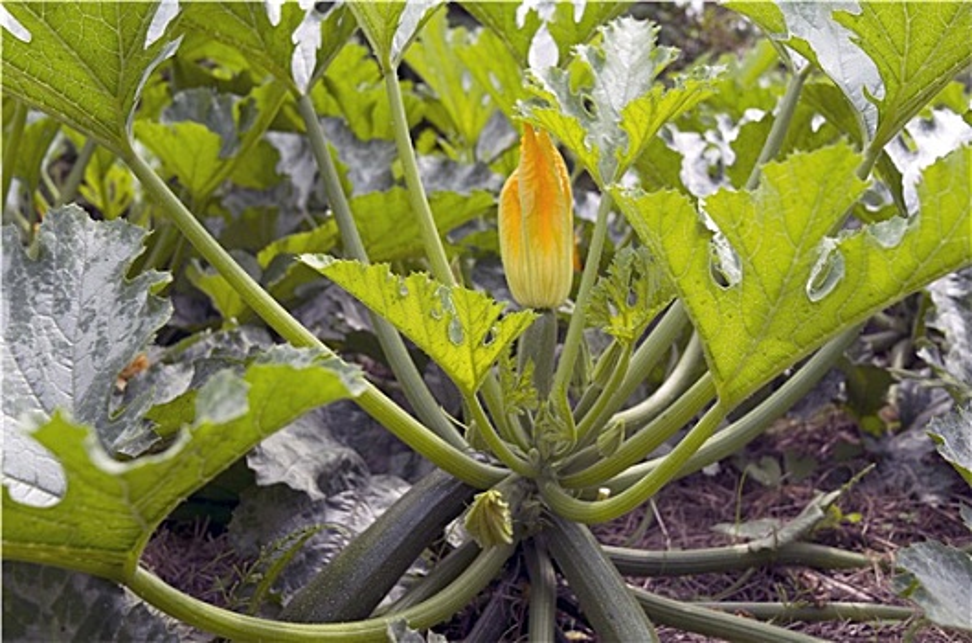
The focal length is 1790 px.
What's the camera's distance to the yellow flower at pixel (537, 225)?
Options: 0.33 m | 0.84 m | 1.34 m | 0.53 m
1.34 m
Could you tell me how long the thick stem at plant base at pixel (309, 340) is in the real world?
Options: 0.36 m | 0.12 m | 0.07 m | 0.21 m
0.36 m
Do you know how wide the young green zucchini at pixel (381, 553) is?
Options: 0.39 m | 0.09 m | 0.19 m | 0.05 m
0.05 m
Ignore everything else; how wide is the yellow flower at pixel (537, 225)?
Options: 0.05 m | 0.03 m
0.05 m
